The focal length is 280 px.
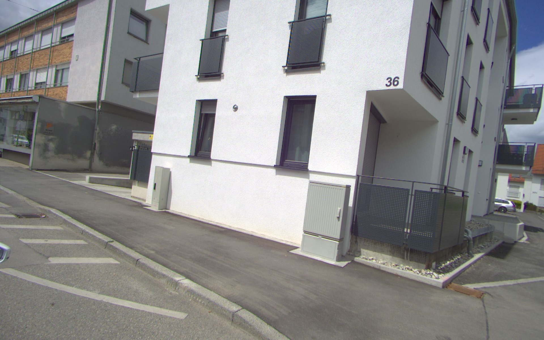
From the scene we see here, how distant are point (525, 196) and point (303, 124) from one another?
57.4 meters

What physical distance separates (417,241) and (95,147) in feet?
53.5

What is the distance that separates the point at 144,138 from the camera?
42.1 ft

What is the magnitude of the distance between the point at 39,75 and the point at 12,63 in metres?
5.64

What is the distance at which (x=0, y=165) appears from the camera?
42.9 ft

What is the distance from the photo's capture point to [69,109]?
46.4ft

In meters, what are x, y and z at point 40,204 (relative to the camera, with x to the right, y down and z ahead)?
(-6.02, 0.67, 7.25)

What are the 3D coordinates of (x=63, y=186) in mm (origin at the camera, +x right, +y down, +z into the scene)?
(-7830, 296, 10433)

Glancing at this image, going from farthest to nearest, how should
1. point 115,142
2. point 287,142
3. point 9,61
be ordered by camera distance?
1. point 9,61
2. point 115,142
3. point 287,142

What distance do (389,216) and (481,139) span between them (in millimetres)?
8375

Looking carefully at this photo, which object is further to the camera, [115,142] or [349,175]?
[115,142]

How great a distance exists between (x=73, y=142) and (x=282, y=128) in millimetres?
13264

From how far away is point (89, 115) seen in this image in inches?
589

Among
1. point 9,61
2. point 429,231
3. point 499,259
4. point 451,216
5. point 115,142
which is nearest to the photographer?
point 429,231

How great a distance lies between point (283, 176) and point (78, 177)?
1131cm

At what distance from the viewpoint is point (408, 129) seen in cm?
734

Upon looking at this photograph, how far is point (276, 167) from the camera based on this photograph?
6.31 m

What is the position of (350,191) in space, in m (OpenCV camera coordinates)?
(1.49, 0.25, 5.35)

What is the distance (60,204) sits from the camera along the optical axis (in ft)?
24.6

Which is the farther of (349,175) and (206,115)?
(206,115)

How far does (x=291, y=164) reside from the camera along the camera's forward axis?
6.45 metres

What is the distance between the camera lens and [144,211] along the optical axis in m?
7.68

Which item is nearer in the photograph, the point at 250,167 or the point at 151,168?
the point at 250,167
